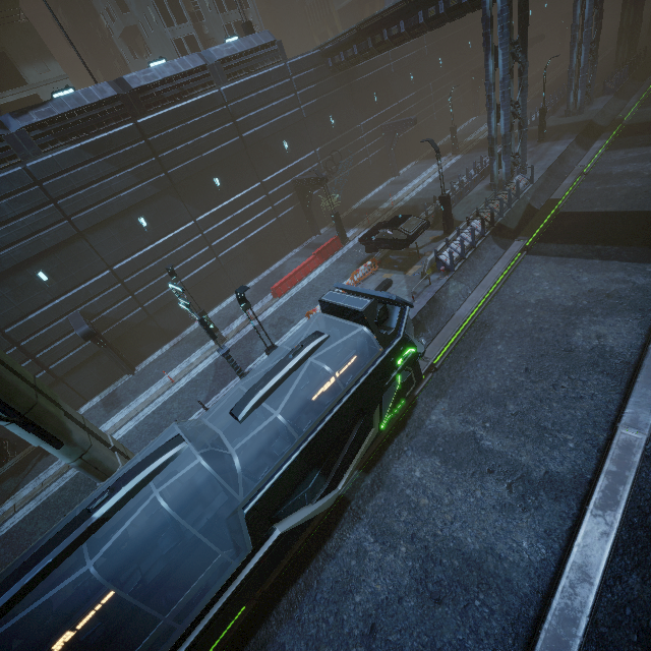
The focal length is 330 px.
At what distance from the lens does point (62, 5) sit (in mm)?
36312

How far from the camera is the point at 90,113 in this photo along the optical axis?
17469 millimetres

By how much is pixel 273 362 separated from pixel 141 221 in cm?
1573

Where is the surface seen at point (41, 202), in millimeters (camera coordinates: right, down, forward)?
(-14562, -6278, 16672)

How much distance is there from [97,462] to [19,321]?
13474 mm

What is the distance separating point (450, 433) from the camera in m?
11.8

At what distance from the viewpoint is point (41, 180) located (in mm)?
16516

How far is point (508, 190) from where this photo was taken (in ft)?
65.3

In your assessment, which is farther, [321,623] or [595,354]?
[595,354]

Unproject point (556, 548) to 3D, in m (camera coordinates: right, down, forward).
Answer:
(6.02, 5.80, 8.46)

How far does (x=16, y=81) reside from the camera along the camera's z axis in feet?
92.5

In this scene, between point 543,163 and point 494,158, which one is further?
point 543,163

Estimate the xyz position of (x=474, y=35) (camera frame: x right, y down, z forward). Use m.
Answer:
(17.40, -33.90, 38.00)

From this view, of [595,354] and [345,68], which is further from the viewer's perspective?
[345,68]

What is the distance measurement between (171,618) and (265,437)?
4.28m

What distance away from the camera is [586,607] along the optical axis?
7027 mm

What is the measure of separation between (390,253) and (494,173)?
9286mm

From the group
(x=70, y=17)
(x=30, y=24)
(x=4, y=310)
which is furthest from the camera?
(x=70, y=17)

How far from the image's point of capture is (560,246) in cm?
1769

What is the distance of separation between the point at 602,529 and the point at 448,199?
668 inches

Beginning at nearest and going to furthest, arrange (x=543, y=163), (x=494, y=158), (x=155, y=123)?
1. (x=155, y=123)
2. (x=494, y=158)
3. (x=543, y=163)

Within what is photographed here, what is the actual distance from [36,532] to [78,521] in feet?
37.1

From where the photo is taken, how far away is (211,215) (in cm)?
2250
